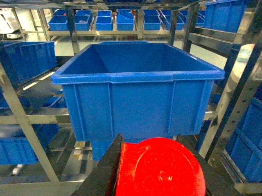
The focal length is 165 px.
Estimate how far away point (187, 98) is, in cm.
36.0
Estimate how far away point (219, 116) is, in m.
0.593
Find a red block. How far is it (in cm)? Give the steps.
Location: (160, 167)
Endpoints: (119, 167), (200, 167)
Span in the image = 200 - 119 = 81 px
Actual span: about 3.2 cm
Distance = focal length * actual span / span in the image = 165 * 3.2 / 81 = 6.5 cm
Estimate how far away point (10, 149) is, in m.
0.794
